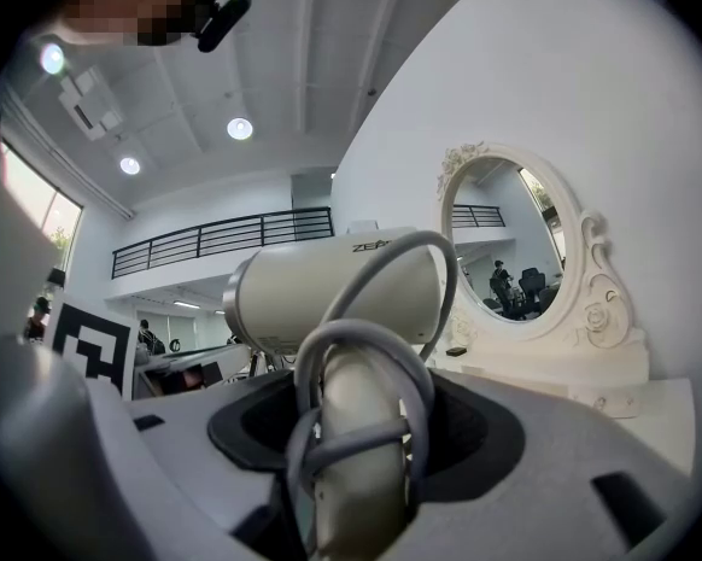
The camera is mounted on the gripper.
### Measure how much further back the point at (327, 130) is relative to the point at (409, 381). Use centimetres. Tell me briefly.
Depth difference is 392.9 cm.

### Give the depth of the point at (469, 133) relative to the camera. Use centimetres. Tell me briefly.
That's 46.0 cm.

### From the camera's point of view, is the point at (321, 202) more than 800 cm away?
no

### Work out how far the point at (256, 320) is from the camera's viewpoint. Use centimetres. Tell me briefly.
Maybe 10.5 cm.

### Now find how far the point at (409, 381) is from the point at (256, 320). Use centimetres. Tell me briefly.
Estimated: 9.3 cm.

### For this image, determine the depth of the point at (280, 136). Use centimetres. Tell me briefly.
Depth: 380.4 cm.

